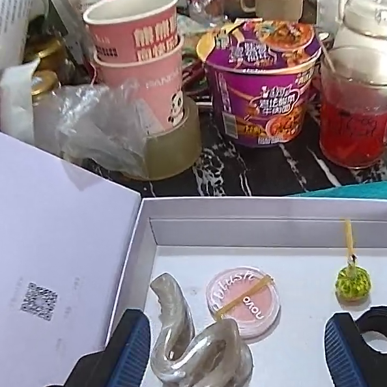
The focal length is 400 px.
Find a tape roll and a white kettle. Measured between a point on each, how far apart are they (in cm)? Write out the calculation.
Tape roll: pixel (172, 148), depth: about 40.0 cm
White kettle: pixel (378, 15), depth: about 35.6 cm
Offset across the image: about 25.3 cm
Depth offset = 40.0 - 35.6 = 4.4 cm
Total distance = sqrt(offset across the image^2 + depth offset^2) = sqrt(25.3^2 + 4.4^2) = 25.7 cm
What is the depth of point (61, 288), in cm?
22.0
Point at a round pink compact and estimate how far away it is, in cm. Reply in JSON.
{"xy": [243, 302], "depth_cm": 28.3}
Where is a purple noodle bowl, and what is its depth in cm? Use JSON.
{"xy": [265, 80], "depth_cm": 36.8}
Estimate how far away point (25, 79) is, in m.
0.272
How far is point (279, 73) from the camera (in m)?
0.363
